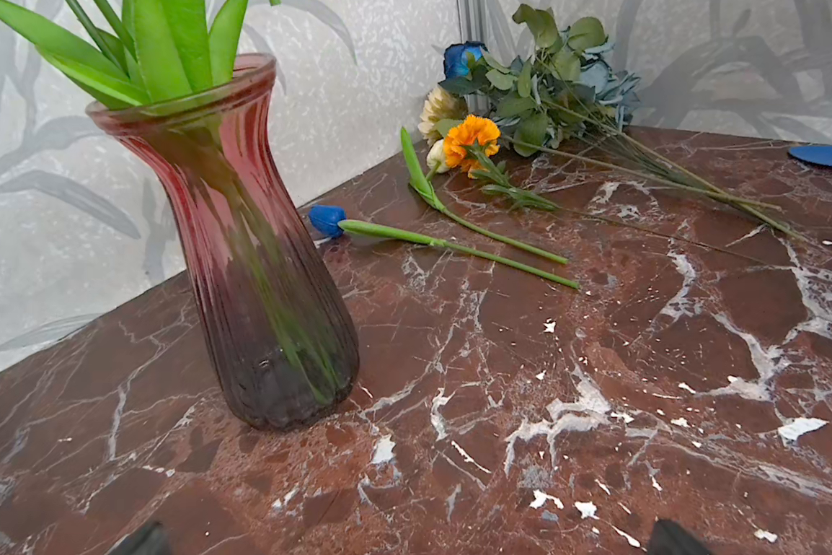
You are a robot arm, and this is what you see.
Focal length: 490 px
**Question:** Suppose the image is mirrored so that its left and right trade places. Is the vase then on the left or right side?
**Answer:** right

**Question:** Compared with the spot now at the image centre, does the vase slip out of the picture earlier or later when the camera turns left?
**Answer:** later

